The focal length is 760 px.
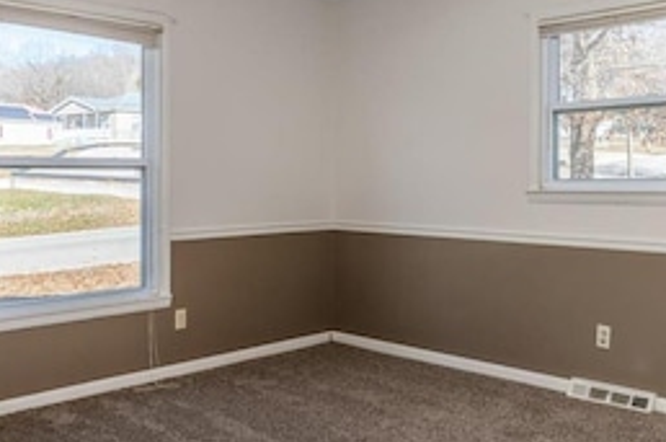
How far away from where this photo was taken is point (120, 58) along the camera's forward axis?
4.37 meters

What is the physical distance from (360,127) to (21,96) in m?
2.22

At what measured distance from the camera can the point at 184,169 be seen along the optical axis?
4.62 m

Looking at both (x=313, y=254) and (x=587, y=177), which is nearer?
(x=587, y=177)

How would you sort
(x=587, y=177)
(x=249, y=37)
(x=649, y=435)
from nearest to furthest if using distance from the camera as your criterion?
(x=649, y=435) < (x=587, y=177) < (x=249, y=37)

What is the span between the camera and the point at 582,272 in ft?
13.4

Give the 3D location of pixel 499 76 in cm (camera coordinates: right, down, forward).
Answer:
(99, -87, 442)

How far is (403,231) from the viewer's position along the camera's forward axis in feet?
16.5

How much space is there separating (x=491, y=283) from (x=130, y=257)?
83.2 inches

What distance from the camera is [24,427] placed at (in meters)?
3.75

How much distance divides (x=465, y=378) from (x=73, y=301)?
7.32 feet

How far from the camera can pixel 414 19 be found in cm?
488

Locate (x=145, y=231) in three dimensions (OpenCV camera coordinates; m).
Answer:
(-1.08, 0.04, 4.55)

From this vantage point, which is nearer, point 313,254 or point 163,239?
point 163,239

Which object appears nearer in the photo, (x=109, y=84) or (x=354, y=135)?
(x=109, y=84)

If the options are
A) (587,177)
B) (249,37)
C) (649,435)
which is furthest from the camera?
(249,37)

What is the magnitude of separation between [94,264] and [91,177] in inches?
19.2

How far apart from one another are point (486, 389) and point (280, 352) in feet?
4.84

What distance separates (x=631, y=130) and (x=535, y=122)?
535mm

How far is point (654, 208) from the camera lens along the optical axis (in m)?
3.80

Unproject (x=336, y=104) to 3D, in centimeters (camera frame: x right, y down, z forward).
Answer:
(4, -85, 545)

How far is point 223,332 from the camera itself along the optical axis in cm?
486

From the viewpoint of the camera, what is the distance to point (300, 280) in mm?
5294
